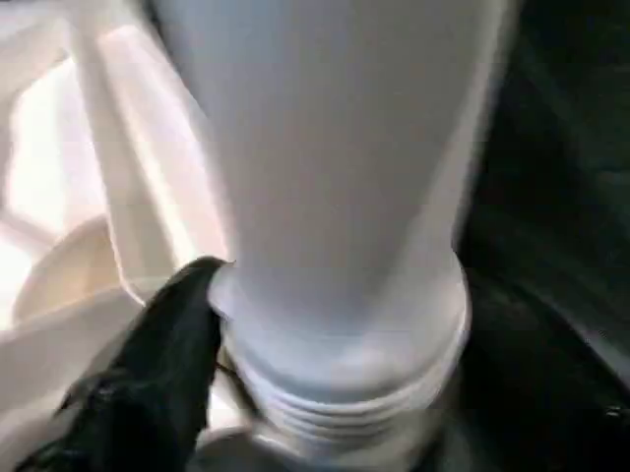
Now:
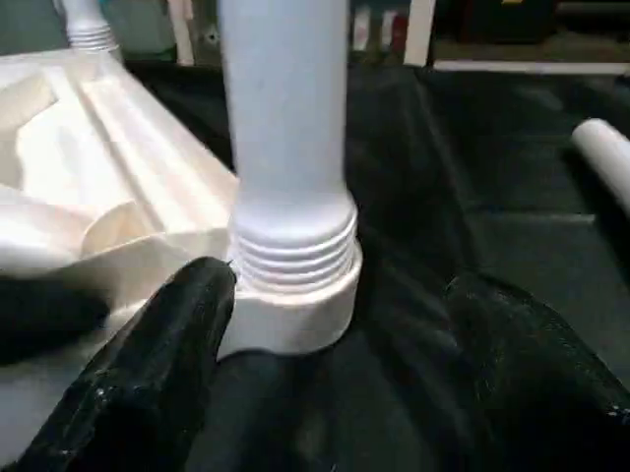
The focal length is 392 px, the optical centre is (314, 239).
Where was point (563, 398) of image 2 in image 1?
on the gripper
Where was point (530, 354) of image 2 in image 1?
on the gripper
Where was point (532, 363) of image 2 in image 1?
on the gripper
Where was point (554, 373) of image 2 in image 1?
on the gripper
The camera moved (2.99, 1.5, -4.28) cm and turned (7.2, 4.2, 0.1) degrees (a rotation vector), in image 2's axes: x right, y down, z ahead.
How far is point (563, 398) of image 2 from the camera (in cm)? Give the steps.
In image 1: it moves with the camera, so can't triangulate
Estimated depth ≈ 6.5 cm
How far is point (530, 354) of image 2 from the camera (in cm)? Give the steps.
In image 1: it moves with the camera, so can't triangulate
Estimated depth ≈ 7.1 cm
